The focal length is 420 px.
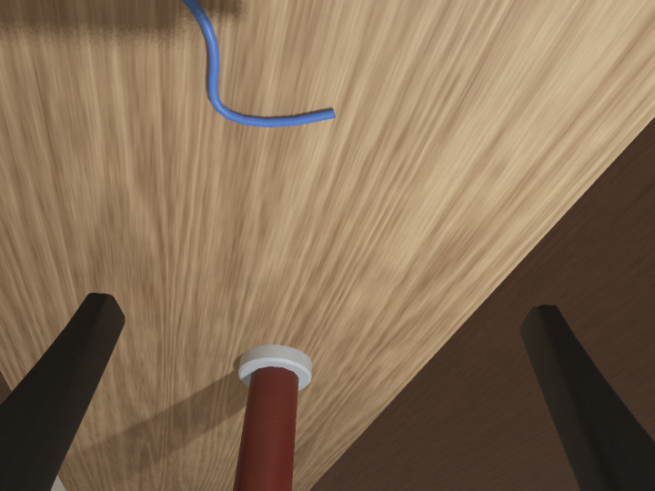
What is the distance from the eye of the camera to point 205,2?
0.773ft

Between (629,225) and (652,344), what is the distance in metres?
0.966

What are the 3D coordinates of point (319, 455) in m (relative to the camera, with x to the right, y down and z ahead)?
(-0.014, 0.382, 0.757)

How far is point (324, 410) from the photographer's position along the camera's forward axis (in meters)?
0.621

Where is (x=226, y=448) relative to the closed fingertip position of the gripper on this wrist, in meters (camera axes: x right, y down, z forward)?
(-0.180, 0.346, 0.638)

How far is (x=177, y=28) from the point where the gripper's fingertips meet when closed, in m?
0.222

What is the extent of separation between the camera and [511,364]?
2275 millimetres

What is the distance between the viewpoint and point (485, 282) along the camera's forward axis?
15.98 inches

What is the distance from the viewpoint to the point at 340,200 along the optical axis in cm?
33.6

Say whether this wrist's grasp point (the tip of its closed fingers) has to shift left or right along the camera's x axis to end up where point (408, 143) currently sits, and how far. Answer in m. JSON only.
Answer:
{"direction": "right", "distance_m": 0.059}

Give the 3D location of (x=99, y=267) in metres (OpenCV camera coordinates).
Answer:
(-0.219, 0.021, 0.399)

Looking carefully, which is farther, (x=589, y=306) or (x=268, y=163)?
(x=589, y=306)

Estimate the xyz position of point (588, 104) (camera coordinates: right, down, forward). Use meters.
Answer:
(0.173, -0.094, 0.275)

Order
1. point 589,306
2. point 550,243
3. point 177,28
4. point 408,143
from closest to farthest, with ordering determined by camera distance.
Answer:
point 177,28 → point 408,143 → point 550,243 → point 589,306

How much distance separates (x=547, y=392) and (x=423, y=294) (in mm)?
333

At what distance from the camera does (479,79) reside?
0.265 m

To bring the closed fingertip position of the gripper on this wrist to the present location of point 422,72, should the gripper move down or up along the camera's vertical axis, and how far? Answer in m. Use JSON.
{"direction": "up", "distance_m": 0.126}

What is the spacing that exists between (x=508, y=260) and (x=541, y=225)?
4.7 cm

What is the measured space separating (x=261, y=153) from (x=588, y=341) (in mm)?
2326

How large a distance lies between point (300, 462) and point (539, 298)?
147.9cm

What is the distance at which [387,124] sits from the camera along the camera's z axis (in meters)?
0.288

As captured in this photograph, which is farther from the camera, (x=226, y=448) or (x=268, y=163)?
(x=226, y=448)

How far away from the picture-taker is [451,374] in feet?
7.754

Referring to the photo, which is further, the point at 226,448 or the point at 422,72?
the point at 226,448

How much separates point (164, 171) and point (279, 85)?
0.116m

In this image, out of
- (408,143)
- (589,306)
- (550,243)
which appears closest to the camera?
(408,143)

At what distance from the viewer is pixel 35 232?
14.43 inches
